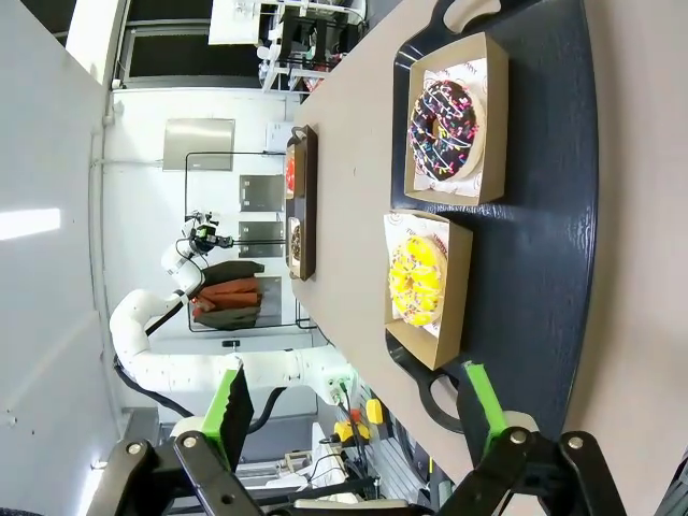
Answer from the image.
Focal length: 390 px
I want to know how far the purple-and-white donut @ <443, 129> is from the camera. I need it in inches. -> 12.6
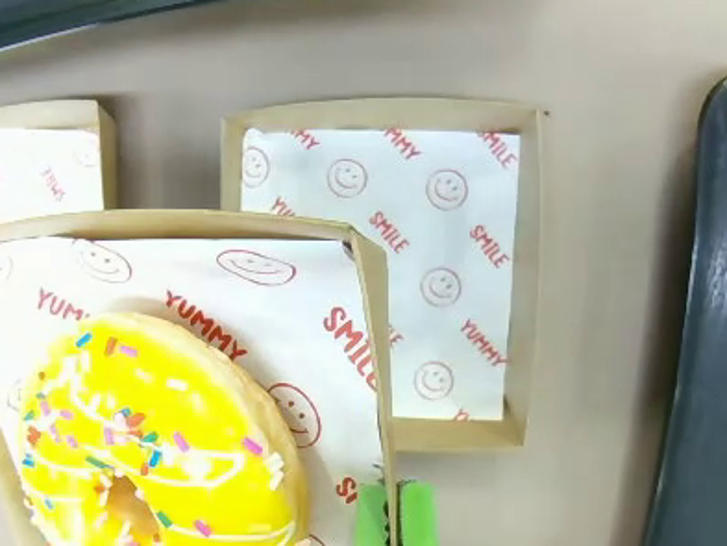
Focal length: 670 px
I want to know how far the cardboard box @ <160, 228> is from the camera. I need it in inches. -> 5.7
